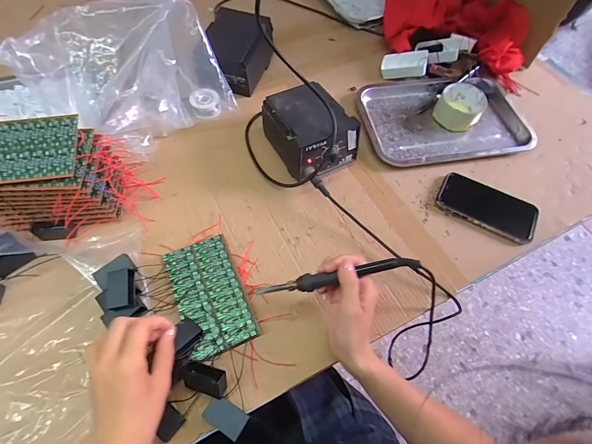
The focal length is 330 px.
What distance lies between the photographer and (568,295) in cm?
127.6

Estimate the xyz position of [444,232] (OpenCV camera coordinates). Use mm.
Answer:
(235, 17, 519)

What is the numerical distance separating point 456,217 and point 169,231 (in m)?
0.459

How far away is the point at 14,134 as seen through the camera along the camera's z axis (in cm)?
43.5

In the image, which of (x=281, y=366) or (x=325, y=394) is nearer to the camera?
(x=281, y=366)

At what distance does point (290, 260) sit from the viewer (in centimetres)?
49.0

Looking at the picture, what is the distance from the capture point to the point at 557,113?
2.016 feet

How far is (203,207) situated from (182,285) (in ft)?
0.450

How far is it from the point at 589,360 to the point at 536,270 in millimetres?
342

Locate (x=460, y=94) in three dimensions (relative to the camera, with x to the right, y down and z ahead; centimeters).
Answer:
(32.1, -24.9, 63.7)

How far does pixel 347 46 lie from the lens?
74.3cm

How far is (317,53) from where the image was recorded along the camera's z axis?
29.32 inches

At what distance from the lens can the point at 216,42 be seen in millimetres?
648

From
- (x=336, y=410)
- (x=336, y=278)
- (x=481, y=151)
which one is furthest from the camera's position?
(x=481, y=151)

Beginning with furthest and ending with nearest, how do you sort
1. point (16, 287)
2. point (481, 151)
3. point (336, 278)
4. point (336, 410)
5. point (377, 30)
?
point (377, 30) > point (481, 151) > point (336, 410) > point (16, 287) > point (336, 278)

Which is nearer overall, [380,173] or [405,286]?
[405,286]

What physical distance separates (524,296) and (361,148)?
1.072 metres

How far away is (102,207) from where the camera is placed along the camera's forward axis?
475 mm

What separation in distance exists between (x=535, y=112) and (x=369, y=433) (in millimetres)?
696

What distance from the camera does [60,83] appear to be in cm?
53.6

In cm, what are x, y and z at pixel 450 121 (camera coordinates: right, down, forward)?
(29.2, -18.9, 61.7)

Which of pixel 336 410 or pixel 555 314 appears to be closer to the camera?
pixel 336 410

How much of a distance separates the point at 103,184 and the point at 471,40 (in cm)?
75.4
